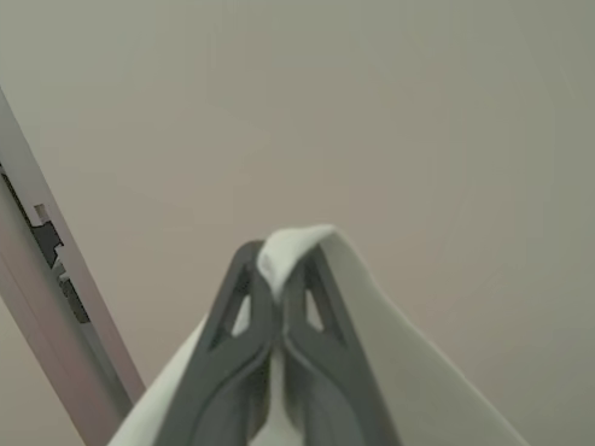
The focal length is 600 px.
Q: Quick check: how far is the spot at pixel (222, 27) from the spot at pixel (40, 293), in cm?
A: 24 cm.
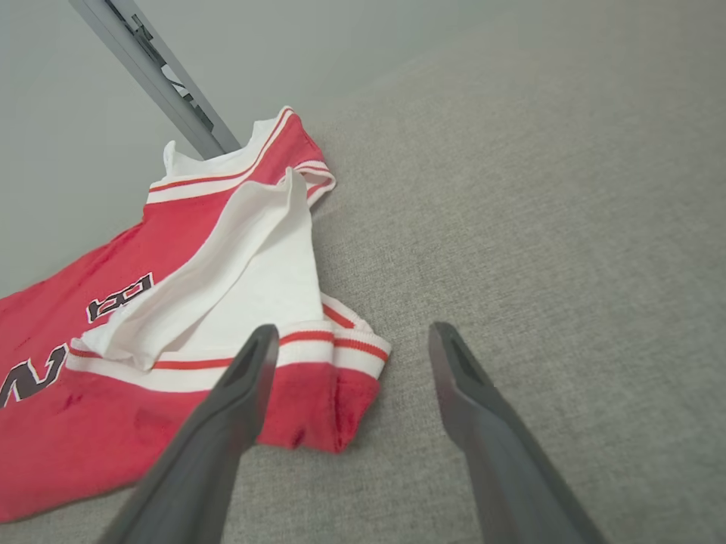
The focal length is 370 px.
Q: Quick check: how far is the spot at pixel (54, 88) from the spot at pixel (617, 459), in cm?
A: 79 cm.
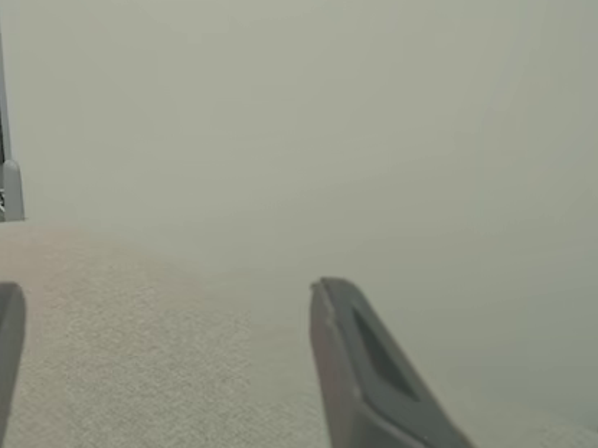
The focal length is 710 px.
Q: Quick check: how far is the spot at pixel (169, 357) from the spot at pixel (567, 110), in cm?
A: 39 cm.
